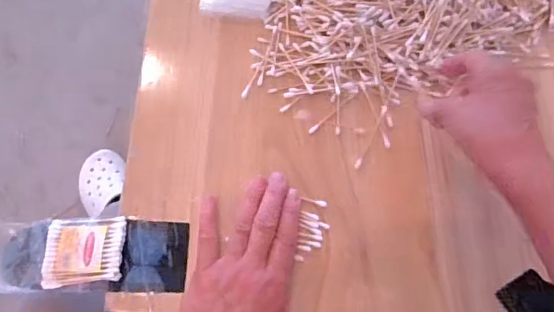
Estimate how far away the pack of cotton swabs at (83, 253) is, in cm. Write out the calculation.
Edge pixels: (43, 256), (122, 256)
Physical size: about 7.0 cm
Apparent size = 122 - 43 = 79 px
Focal length: about 470 px
Depth = focal length * physical size / apparent size = 470 * 7.0 / 79 = 41.6 cm
